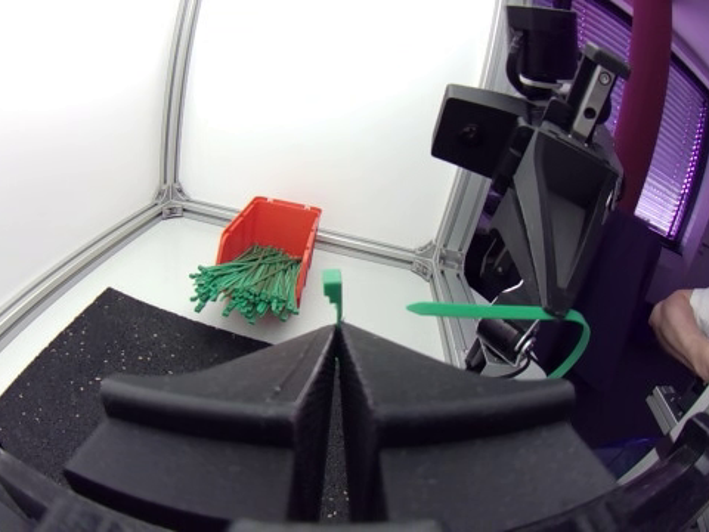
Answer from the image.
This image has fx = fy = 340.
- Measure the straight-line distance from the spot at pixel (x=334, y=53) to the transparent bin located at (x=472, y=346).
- not in the image
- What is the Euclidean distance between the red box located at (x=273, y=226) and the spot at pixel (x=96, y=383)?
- approx. 0.467 m
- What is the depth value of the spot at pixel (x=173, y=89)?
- approx. 0.626 m
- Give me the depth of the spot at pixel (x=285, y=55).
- approx. 0.619 m
